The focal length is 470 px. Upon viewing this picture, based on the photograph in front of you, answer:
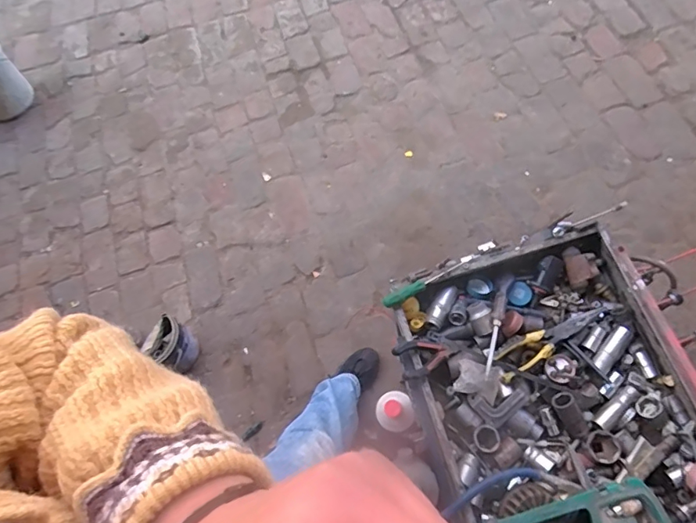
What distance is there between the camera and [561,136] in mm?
1634

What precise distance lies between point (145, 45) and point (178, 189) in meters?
0.79

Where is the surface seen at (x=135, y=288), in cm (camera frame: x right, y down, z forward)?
(-70.4, 8.9, 156.2)

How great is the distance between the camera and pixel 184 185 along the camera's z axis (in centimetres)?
169.9

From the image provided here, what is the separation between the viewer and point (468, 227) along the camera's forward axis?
5.103ft

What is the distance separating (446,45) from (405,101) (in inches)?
13.06

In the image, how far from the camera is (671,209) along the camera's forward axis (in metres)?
1.46

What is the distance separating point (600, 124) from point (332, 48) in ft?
3.57

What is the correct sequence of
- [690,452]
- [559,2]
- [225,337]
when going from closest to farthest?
[690,452] → [225,337] → [559,2]

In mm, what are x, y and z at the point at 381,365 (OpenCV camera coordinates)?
(100, 311, 1415)

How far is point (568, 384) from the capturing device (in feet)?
2.19

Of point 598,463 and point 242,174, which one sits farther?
point 242,174

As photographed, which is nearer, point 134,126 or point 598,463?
point 598,463

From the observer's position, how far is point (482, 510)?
2.110ft

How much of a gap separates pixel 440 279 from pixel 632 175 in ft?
3.82

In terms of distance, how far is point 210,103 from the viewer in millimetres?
1840

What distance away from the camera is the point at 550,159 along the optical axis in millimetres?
1611

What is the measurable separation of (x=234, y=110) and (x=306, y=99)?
28.6 centimetres

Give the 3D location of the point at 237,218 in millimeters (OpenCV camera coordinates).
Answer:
(-381, -147, 1622)

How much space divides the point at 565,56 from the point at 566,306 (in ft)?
4.65

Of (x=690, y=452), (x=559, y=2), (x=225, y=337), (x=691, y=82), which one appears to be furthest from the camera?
(x=559, y=2)

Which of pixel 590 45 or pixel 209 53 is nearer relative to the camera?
pixel 590 45

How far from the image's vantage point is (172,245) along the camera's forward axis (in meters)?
1.61
